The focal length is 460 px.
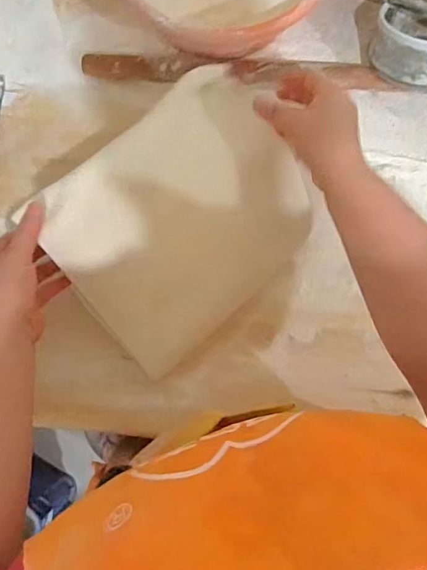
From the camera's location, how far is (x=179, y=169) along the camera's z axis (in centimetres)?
49.5

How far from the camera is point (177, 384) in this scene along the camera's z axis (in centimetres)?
54.1

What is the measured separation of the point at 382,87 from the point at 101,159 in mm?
383

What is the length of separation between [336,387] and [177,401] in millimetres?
189

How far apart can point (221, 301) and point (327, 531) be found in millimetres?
321

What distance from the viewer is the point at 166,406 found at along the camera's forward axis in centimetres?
54.0

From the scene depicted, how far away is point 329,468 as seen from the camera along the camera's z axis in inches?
10.73

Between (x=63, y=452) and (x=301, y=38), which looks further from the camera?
(x=63, y=452)

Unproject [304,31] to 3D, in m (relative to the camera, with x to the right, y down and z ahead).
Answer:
(0.126, -0.352, 0.623)

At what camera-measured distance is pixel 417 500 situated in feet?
0.78

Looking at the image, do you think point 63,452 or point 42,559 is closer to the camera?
point 42,559

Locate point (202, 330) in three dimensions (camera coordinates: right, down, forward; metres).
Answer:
(-0.013, 0.051, 0.539)

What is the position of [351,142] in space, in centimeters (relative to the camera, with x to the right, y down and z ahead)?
(12.3, -12.8, 40.9)

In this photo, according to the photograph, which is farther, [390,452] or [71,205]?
[71,205]

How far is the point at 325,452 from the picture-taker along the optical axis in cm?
28.5

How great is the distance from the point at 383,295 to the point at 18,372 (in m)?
0.31

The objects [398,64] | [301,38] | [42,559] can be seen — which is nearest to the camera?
[42,559]

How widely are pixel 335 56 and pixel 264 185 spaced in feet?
0.87

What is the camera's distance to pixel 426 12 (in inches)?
21.13

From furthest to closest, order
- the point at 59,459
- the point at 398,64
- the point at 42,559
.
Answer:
the point at 59,459
the point at 398,64
the point at 42,559

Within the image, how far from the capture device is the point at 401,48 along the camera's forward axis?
535 mm

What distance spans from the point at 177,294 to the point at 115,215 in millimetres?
112

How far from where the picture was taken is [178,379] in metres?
0.54
